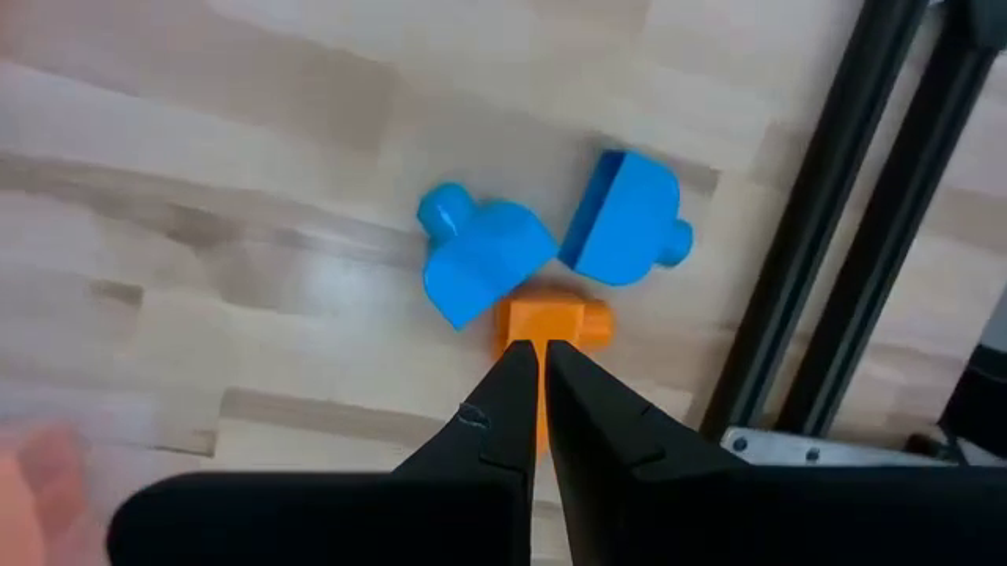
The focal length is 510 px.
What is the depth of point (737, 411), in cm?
30.5
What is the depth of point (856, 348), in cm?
30.6
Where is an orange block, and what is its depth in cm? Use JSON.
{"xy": [543, 315], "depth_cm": 25.2}
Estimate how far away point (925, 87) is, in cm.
27.9
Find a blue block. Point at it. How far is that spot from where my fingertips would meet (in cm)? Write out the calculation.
Where the fingertips would meet: pixel (551, 366), depth: about 10.9 cm
Blue block: pixel (491, 241), depth: about 23.8 cm
Forward = object depth - fingertip depth = 23.8 - 10.9 = 12.9 cm
Right of the fingertips: about -1.5 cm
Down from the fingertips: about -3.6 cm
Total distance = sqrt(forward^2 + right^2 + down^2) = sqrt(12.9^2 + (-1.5)^2 + (-3.6)^2) = 13.5 cm
